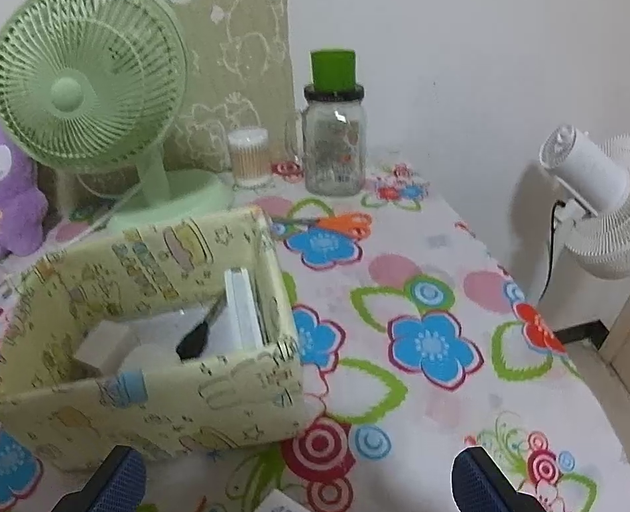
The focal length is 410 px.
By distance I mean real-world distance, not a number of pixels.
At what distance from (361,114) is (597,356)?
1.283 metres

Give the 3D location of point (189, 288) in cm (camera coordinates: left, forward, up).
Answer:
(10.8, 33.9, -2.6)

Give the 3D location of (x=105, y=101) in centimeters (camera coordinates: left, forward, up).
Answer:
(18.5, 32.0, 15.1)

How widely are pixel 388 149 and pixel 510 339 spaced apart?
42.5 centimetres

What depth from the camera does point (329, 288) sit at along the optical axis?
1.267ft

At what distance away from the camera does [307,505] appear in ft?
0.725

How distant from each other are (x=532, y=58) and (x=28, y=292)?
0.804m

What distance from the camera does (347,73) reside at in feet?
1.454

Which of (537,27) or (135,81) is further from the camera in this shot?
(537,27)

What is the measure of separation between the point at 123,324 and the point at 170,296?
5.5 centimetres

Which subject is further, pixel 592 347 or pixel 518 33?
pixel 592 347

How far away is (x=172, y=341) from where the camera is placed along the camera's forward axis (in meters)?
0.327

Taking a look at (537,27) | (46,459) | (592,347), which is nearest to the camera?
(46,459)

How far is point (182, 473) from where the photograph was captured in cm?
23.9

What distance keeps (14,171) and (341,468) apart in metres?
0.542

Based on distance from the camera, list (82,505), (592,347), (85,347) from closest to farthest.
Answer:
1. (82,505)
2. (85,347)
3. (592,347)

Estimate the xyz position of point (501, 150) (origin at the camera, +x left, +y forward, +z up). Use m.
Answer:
(-0.354, 0.712, 0.217)

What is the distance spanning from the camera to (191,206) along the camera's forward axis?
489mm

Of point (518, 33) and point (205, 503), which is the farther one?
point (518, 33)

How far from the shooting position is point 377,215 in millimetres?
492

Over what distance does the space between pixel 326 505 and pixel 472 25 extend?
0.688 metres

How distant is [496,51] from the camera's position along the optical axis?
59.2 cm

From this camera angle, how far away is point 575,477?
0.218 m
